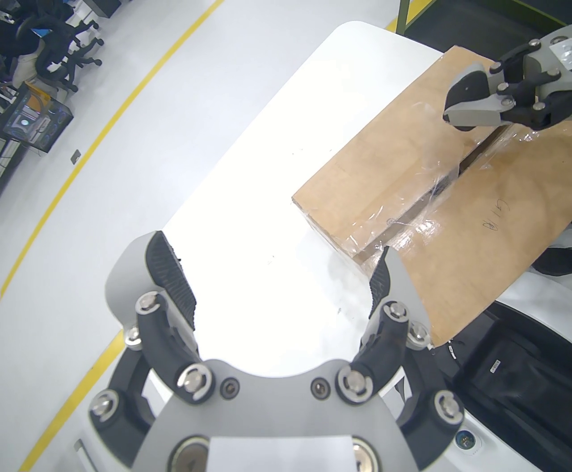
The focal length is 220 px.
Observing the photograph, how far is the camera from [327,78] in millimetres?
493

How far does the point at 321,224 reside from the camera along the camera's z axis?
0.27 m

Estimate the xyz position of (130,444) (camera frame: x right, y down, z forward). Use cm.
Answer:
(-4.1, 5.7, 5.4)

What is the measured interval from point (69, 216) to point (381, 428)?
7.770 feet

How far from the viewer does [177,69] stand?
1.59m

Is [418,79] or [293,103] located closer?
[418,79]

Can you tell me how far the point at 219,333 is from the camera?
46.0cm

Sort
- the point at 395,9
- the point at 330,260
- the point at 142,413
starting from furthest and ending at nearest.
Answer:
the point at 395,9 > the point at 330,260 > the point at 142,413

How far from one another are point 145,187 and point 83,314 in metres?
0.99

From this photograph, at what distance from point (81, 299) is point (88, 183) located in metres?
0.92

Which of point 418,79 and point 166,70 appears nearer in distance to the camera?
point 418,79

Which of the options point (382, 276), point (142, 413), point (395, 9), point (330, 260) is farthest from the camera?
point (395, 9)

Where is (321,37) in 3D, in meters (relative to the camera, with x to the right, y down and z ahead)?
(0.272, -1.249, 1.267)

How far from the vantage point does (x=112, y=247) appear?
4.741 ft

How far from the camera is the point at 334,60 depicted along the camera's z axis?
0.49 m

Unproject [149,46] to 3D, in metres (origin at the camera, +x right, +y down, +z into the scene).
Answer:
(-1.148, -1.704, 1.770)

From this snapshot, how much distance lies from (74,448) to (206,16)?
337.4 centimetres

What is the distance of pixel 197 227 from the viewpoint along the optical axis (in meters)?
0.52

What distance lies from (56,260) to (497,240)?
8.103ft

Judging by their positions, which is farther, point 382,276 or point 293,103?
point 293,103

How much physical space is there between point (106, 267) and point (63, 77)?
218.1 centimetres

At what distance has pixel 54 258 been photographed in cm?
162.4

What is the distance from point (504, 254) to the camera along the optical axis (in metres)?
0.21
